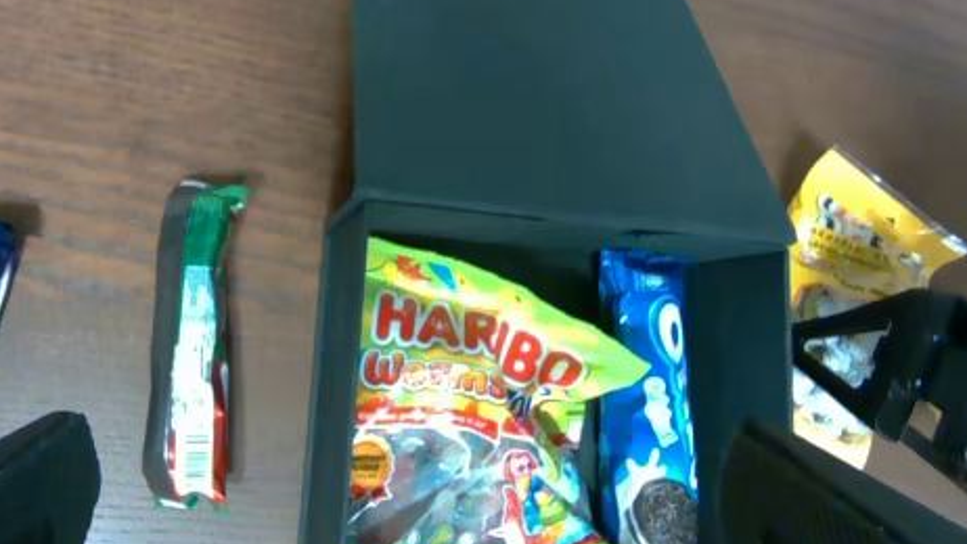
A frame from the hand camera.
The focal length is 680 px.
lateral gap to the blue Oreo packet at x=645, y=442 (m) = right by 0.112
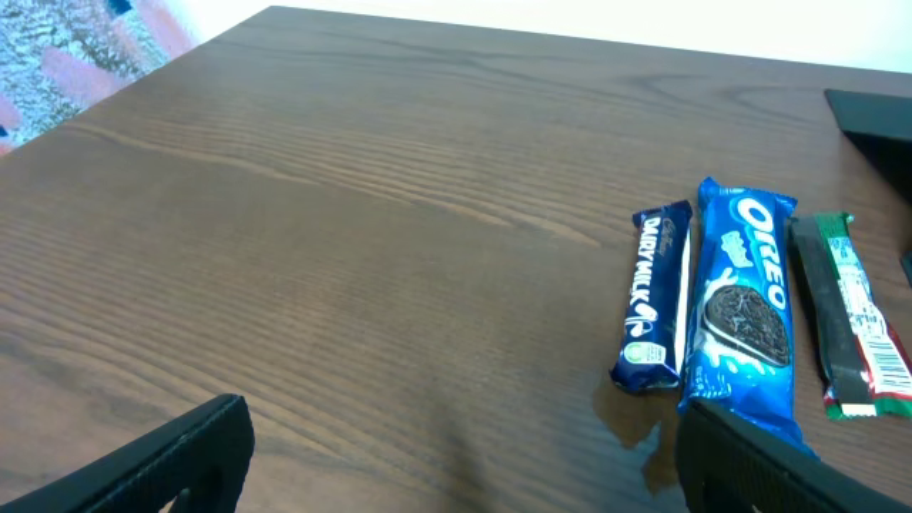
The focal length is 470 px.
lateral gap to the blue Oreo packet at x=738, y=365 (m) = right by 0.123
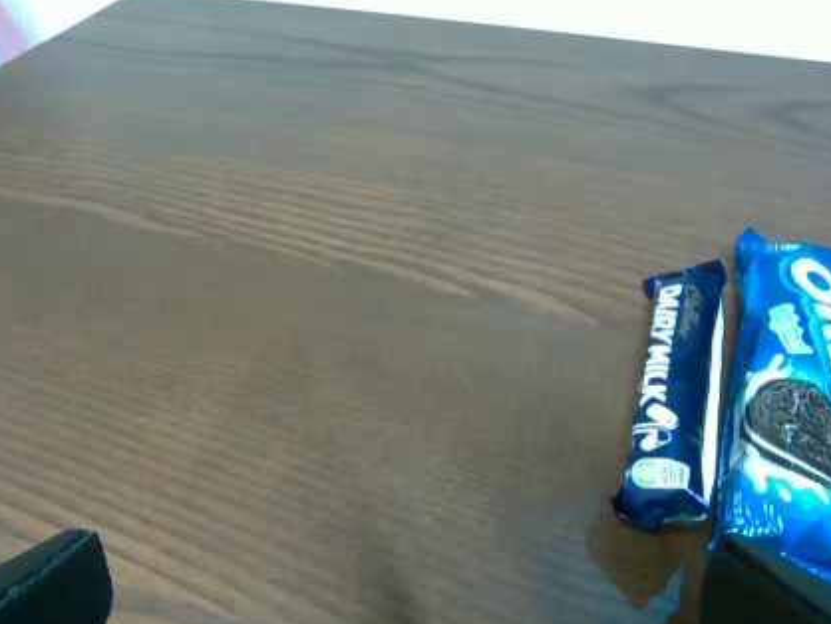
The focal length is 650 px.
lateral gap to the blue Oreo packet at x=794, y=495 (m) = right by 0.125
